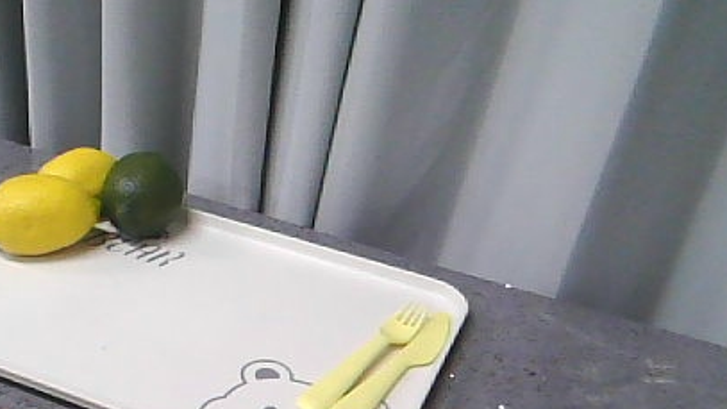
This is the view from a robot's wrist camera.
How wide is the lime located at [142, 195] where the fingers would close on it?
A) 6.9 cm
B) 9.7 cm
A
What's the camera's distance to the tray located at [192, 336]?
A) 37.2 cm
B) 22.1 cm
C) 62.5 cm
C
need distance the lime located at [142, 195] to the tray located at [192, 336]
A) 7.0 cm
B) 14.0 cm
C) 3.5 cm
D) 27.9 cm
B
